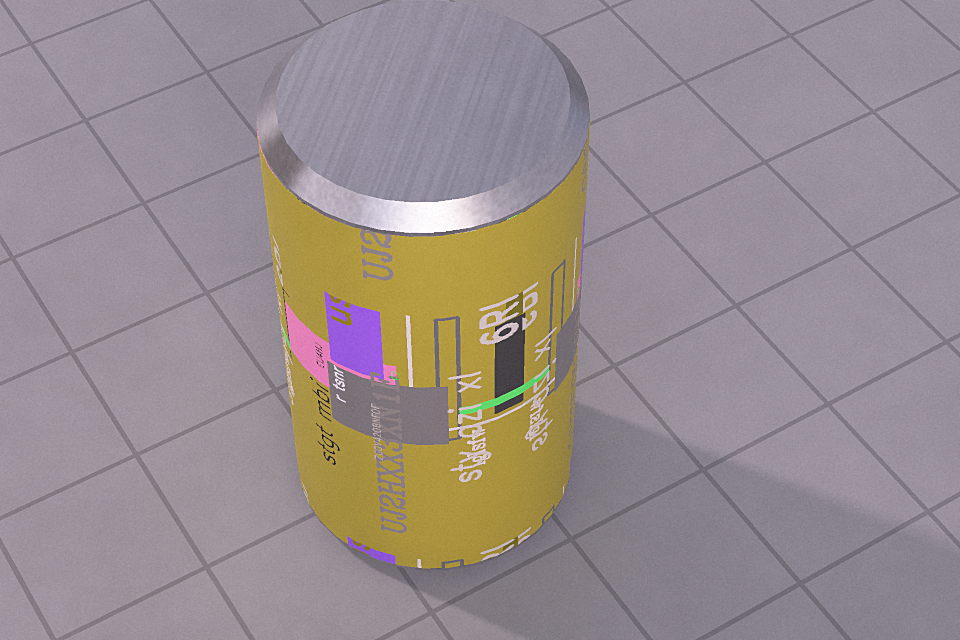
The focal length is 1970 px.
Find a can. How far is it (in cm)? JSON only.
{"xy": [428, 275], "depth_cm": 37.8}
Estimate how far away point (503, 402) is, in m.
0.414
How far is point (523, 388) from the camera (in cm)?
41.5
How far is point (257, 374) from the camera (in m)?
0.498
